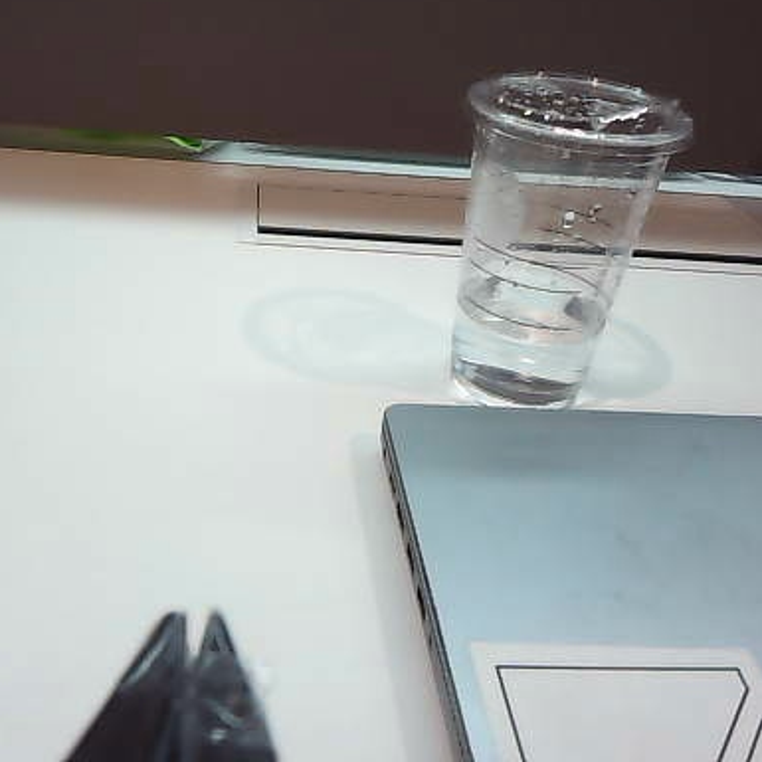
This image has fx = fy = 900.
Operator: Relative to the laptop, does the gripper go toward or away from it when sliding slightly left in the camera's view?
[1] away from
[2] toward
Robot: 1
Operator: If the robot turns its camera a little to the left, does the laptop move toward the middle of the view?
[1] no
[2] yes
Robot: 1
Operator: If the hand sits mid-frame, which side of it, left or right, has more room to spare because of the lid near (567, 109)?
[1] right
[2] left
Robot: 2
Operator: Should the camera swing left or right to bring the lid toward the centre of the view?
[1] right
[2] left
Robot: 1
